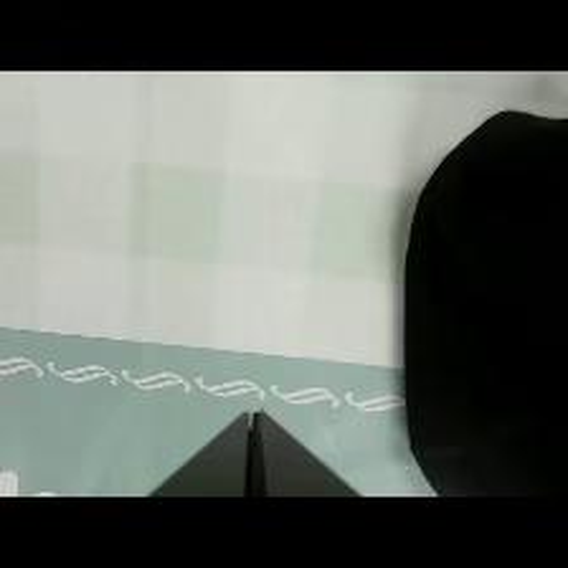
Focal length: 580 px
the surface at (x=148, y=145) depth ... 9.8 in
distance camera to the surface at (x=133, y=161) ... 9.9 in
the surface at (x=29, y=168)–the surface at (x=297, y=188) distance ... 4.6 in
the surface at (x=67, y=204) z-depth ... 10.1 in
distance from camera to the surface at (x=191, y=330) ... 10.9 in
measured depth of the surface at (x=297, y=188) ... 9.9 in
